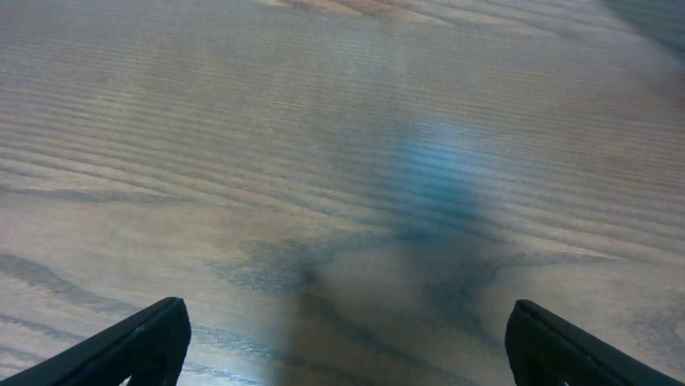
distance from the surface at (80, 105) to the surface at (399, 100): 22.4 centimeters
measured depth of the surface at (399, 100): 24.5 centimeters
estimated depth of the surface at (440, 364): 17.4 centimeters
